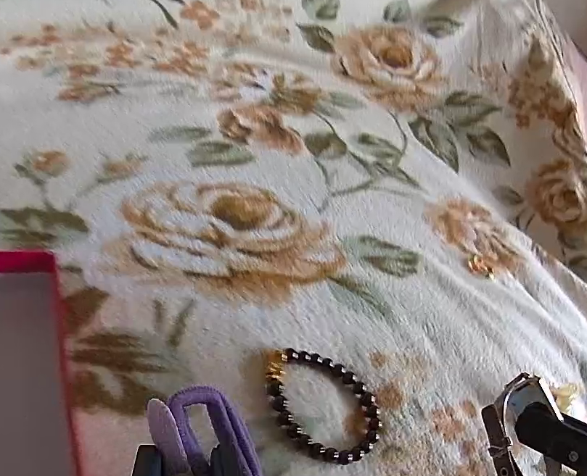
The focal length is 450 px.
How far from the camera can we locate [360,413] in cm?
22.5

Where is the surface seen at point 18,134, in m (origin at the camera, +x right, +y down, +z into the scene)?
(-0.201, -0.091, 0.291)

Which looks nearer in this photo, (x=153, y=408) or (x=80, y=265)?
(x=153, y=408)

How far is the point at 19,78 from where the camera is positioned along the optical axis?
0.33 meters

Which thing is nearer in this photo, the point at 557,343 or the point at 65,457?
the point at 65,457

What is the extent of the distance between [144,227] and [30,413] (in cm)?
13.6

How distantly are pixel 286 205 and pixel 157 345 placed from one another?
159mm

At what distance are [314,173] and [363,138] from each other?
0.13m

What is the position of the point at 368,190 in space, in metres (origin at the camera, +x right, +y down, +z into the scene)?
(0.069, -0.045, 0.408)

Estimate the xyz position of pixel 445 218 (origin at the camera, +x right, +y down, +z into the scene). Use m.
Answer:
(0.153, -0.025, 0.433)

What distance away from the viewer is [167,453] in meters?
0.10

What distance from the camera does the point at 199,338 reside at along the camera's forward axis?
22.2 centimetres

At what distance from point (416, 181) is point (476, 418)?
0.28 metres

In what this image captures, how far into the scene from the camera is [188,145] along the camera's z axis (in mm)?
351

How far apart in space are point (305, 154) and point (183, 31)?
0.593 feet

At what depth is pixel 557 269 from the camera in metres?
0.50

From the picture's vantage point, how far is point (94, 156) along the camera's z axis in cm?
30.0

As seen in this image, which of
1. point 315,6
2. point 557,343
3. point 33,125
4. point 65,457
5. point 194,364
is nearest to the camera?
point 65,457

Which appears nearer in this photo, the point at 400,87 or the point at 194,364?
the point at 194,364

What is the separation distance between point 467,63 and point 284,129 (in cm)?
37.1

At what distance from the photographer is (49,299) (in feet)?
0.65

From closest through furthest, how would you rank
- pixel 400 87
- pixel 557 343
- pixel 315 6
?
pixel 557 343, pixel 315 6, pixel 400 87

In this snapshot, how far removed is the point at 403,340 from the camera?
276 mm
